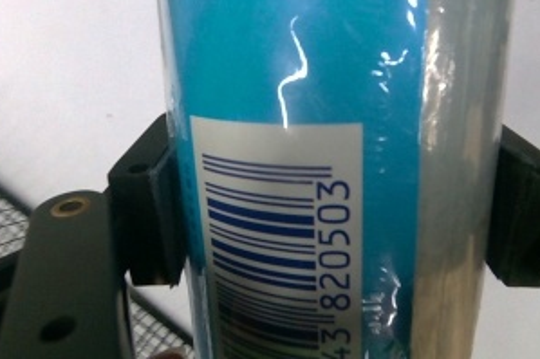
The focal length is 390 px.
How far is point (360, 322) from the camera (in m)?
0.070
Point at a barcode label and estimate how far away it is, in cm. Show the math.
Location: (277, 242)
Edges: (204, 238), (362, 238)
Span in the image = 362 - 204 = 158 px
True span: about 2.9 cm
Distance = focal length * true span / span in the image = 390 * 2.9 / 158 = 7.2 cm
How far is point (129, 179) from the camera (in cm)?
7.4
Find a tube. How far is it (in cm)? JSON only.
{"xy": [313, 107], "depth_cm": 6.0}
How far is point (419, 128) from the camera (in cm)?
6.2
